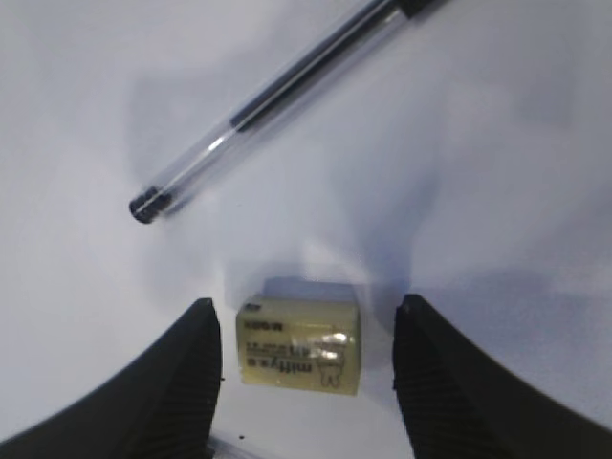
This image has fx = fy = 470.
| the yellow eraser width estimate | 2.2 centimetres. |
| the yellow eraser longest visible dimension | 3.2 centimetres. |
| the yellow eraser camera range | 12.1 centimetres. |
